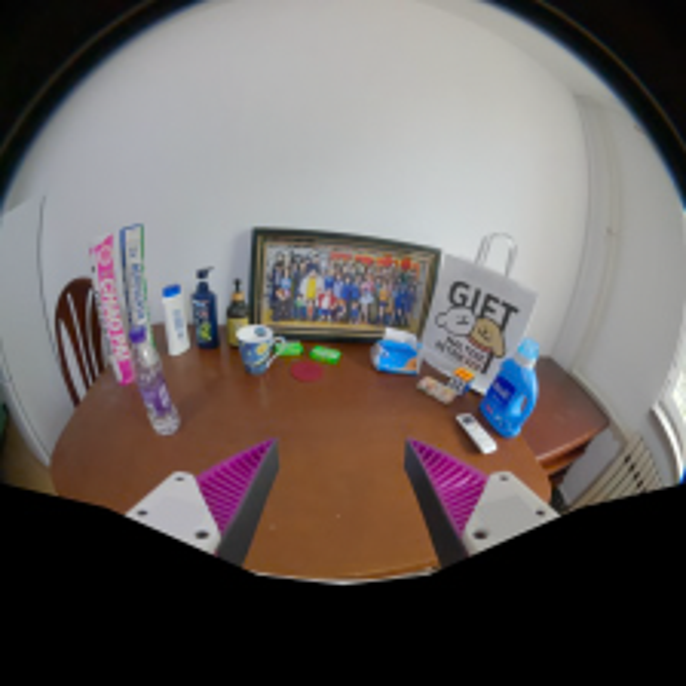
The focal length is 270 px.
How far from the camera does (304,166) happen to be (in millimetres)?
680

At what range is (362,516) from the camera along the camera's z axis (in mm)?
372

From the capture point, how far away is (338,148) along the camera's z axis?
0.665 metres

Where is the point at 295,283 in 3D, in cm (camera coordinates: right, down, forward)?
(-14.9, -17.7, 79.1)

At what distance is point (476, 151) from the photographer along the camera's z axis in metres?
0.693

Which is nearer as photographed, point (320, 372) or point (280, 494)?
point (280, 494)

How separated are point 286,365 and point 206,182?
24.97 inches

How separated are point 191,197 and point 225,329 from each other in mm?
467

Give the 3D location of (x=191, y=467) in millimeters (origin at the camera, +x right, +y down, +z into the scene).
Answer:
(-280, 229, 389)

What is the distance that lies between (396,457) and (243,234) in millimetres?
752

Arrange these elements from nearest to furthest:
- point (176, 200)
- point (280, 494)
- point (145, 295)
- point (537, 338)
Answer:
point (280, 494)
point (145, 295)
point (176, 200)
point (537, 338)

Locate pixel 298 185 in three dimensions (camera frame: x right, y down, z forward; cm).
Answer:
(-14.0, -47.5, 70.7)

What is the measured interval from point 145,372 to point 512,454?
797mm

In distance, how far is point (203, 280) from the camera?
0.649 meters

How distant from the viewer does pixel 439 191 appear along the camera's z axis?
2.513ft

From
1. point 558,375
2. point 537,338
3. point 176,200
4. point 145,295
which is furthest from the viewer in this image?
point 537,338

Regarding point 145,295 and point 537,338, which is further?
point 537,338

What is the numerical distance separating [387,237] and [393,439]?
24.43 inches

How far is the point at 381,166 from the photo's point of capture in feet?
2.328

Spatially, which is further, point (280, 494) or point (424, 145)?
point (424, 145)

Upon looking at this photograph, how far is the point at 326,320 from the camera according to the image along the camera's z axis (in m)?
0.847

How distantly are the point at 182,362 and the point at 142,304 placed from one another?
0.667 feet

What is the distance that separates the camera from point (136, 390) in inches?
20.22
